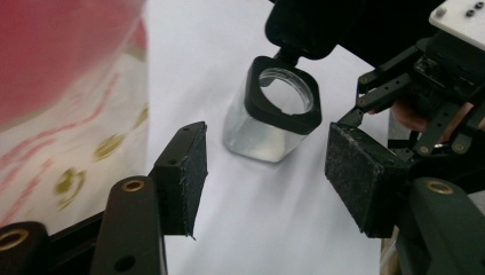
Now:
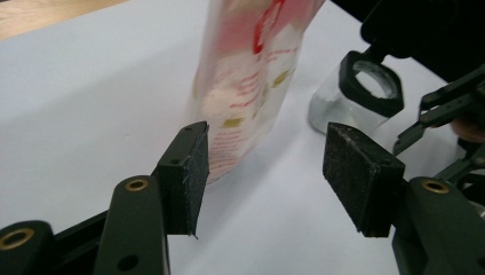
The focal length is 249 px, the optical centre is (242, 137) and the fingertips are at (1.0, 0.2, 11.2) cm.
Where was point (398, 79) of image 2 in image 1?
[316, 85]
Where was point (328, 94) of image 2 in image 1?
[239, 112]
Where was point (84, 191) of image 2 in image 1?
out of view
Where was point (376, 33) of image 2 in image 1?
[285, 33]
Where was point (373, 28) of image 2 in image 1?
[280, 26]
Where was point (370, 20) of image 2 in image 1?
[274, 16]
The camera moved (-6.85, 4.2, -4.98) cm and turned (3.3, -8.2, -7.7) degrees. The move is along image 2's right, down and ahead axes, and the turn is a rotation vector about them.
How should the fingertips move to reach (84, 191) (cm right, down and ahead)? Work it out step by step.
Same point in image 1: out of view, so can't triangulate
Depth ≈ 20.1 cm
Right of the camera ≈ -12.9 cm
Down from the camera ≈ 4.4 cm
Offset = (right, down, depth) - fingertips = (-12.9, 4.4, 20.1) - (1.0, 0.2, 11.2) = (-13.9, 4.2, 8.9) cm
Is that point where the fingertips would close? no
